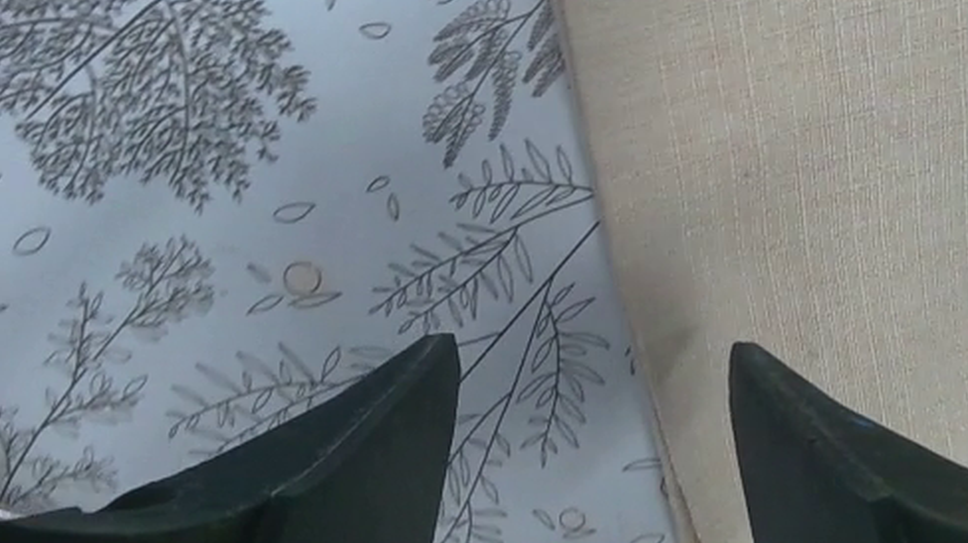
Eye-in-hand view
Prompt: Whether the fabric at pixel (911, 32) is to the gripper's right. Return JSON.
Response: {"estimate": true}

Prompt: Given the gripper's current pointing direction, how far ahead of the fingertips is the fabric at pixel (911, 32) (inches)? Return JSON.
Response: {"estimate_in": 2.2}

